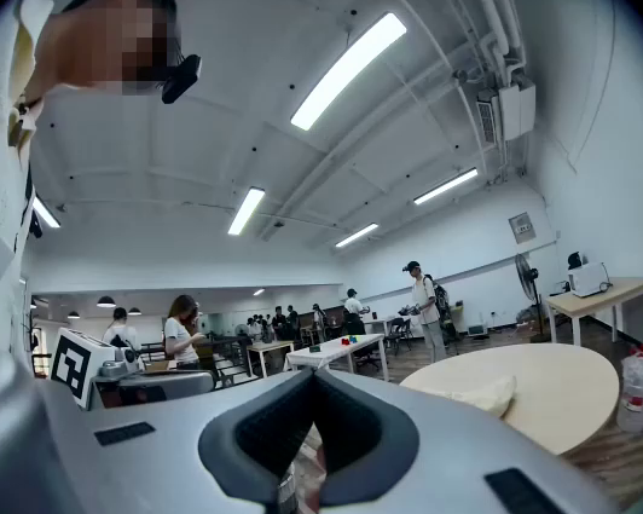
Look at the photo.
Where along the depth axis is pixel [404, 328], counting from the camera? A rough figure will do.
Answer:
About 17 ft.
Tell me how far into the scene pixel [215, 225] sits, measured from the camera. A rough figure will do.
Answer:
About 15 ft.
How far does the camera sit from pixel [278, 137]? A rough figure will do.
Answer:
About 9 ft.
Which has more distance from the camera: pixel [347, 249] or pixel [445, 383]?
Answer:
Pixel [347, 249].
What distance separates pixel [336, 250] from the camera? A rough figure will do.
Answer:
About 24 ft.
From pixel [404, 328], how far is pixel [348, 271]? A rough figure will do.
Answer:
About 10 ft.
